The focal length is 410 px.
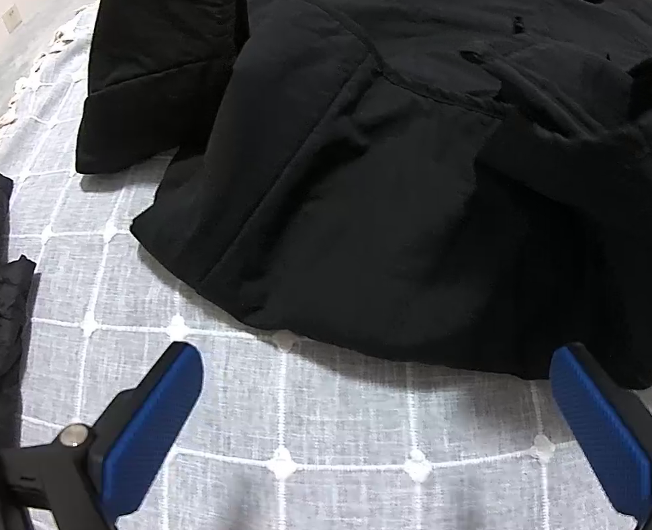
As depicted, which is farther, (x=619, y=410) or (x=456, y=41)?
(x=456, y=41)

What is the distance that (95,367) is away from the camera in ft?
0.732

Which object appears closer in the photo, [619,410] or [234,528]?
[619,410]

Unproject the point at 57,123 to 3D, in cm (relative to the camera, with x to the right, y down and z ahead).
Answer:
(-28.5, -13.8, 34.3)

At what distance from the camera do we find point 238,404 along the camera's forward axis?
0.665 feet

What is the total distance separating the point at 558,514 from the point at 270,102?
25.2 cm

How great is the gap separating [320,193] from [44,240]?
9.36 inches

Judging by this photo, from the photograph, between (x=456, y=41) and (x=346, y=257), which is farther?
(x=456, y=41)

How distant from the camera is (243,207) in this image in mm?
207

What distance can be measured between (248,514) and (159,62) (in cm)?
26.2

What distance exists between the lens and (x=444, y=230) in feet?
0.613

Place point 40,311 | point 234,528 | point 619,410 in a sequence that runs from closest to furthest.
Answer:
point 619,410, point 234,528, point 40,311

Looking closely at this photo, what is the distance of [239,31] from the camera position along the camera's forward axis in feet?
0.714

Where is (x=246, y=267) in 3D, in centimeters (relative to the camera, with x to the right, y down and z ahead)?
(-4.2, 0.2, 21.2)

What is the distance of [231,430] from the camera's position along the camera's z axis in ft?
0.644

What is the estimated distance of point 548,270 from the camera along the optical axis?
17.2 cm

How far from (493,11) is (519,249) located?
0.282 meters

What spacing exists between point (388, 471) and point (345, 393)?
0.045 m

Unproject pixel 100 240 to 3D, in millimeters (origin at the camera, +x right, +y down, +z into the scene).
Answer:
(-165, -15, 267)

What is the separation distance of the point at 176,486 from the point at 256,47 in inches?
9.07

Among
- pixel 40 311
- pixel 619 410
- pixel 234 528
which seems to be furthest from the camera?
pixel 40 311

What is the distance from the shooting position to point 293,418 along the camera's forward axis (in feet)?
0.643

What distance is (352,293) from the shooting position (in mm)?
197
